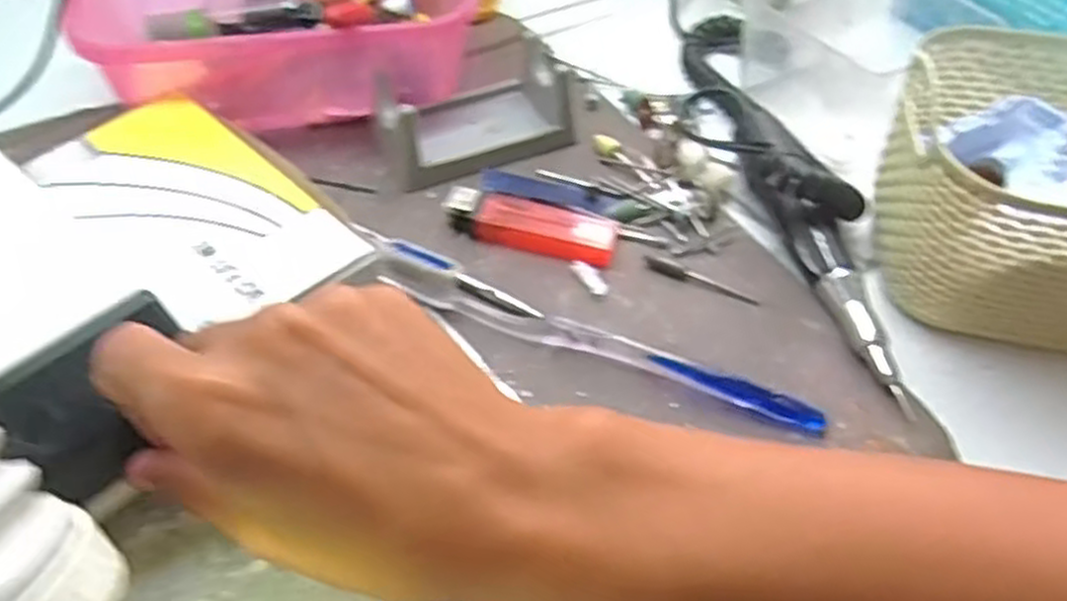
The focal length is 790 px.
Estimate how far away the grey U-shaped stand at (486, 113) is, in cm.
40.1
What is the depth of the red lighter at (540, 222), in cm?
36.3
